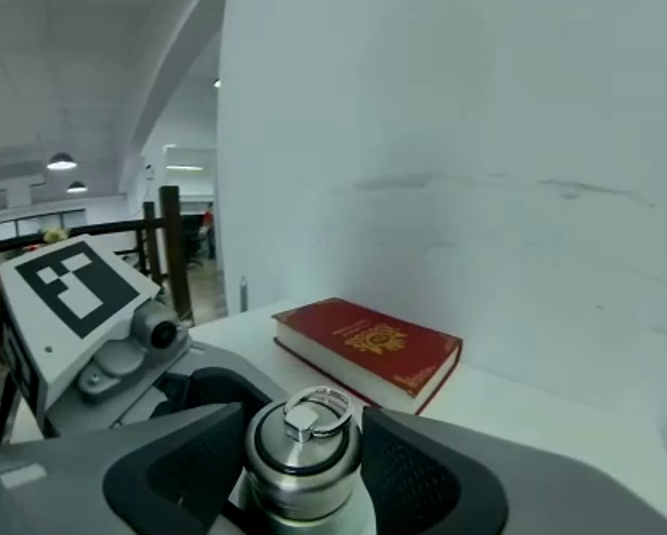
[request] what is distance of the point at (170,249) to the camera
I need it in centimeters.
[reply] 176.2cm
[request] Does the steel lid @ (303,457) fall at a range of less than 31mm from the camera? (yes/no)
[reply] no
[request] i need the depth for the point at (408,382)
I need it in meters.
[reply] 0.247m
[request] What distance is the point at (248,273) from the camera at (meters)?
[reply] 0.783m
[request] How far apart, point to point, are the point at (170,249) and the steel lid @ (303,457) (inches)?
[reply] 85.7in
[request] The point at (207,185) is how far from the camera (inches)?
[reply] 170.9in
